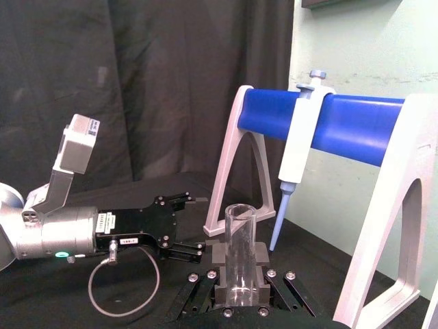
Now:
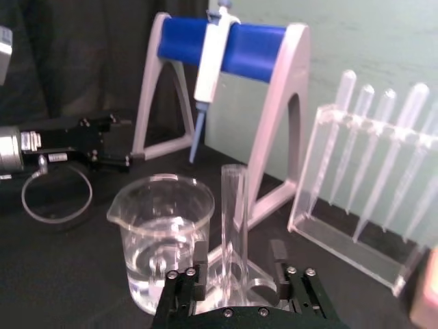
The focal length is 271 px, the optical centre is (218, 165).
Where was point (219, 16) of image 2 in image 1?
[311, 89]
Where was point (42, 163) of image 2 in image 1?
[113, 249]
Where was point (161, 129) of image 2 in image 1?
[236, 196]
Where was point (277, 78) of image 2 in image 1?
[392, 161]
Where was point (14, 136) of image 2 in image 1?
[90, 219]
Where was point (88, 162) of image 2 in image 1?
[158, 248]
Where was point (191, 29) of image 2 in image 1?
[276, 100]
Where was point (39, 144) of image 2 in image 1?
[113, 226]
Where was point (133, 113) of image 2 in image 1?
[209, 177]
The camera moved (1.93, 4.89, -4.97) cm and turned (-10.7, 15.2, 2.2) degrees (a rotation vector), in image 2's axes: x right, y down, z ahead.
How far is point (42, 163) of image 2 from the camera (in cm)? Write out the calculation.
Match in image 1: (113, 249)
Lens distortion: small
Without the rotation = (113, 249) rotated by (10.7, -15.2, -2.2) degrees = (29, 210)
Disparity in y = 210 − 163 = 47 px
Pixels from centre = 210 − 165 = 45 px
Depth = (focal length × move down − pixels from centre × move ahead) / disparity = (271 × 4.89 − 45 × (-4.97)) / 47 = (1325.19 − (-223.65)) / 47 = 1548.84 / 47 = 33.0 cm
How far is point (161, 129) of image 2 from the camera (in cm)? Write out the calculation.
Match in image 1: (236, 196)
Lens distortion: small
Without the rotation = (236, 196) rotated by (10.7, -15.2, -2.2) degrees = (163, 146)
Disparity in y = 146 − 129 = 17 px
Pixels from centre = 146 − 165 = -19 px
Depth = (focal length × move down − pixels from centre × move ahead) / disparity = (271 × 4.89 − (-19) × (-4.97)) / 17 = (1325.19 − 94.43) / 17 = 1230.76 / 17 = 72.4 cm
